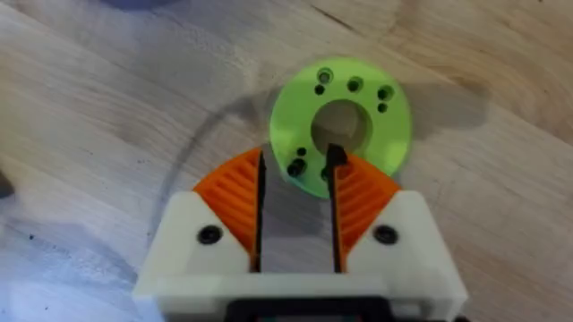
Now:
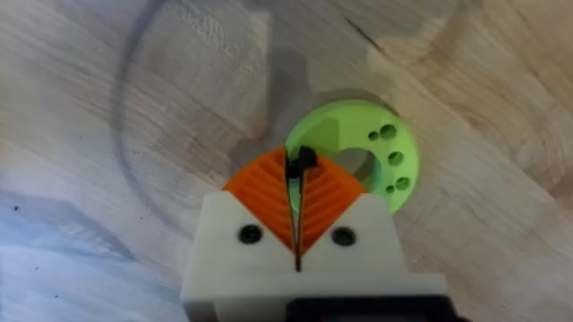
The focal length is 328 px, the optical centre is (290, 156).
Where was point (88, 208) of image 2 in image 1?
[96, 227]
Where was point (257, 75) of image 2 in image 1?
[243, 69]
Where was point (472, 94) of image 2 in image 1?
[451, 54]
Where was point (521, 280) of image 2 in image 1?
out of view
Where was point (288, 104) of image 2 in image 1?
[275, 91]
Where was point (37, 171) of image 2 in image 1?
[51, 192]
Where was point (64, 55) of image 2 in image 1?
[79, 79]
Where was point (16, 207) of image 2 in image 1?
[31, 236]
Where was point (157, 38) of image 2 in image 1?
[154, 52]
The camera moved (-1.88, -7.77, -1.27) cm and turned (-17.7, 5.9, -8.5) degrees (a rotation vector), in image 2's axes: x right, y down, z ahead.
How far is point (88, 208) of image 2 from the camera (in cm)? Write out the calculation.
In image 1: (96, 227)
Lens distortion: small
Corrected for the turn = (96, 227) rotated by (17.7, -5.9, 8.5) degrees = (47, 92)
Shift in y = 92 − 208 = -116 px
Pixels from centre = 92 − 156 = -64 px
Depth = (focal length × move down − pixels from centre × move ahead) / shift = (328 × (-7.77) − (-64) × (-1.27)) / (-116) = (-2548.56 − 81.28) / (-116) = -2629.84 / (-116) = 22.7 cm
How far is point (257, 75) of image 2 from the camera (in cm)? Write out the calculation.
In image 1: (243, 69)
Lens distortion: small
Corrected for the turn = (243, 69) rotated by (17.7, -5.9, 8.5) degrees = (222, -67)
Shift in y = -67 − 75 = -142 px
Pixels from centre = -67 − 156 = -223 px
Depth = (focal length × move down − pixels from centre × move ahead) / shift = (328 × (-7.77) − (-223) × (-1.27)) / (-142) = (-2548.56 − 283.21) / (-142) = -2831.77 / (-142) = 19.9 cm
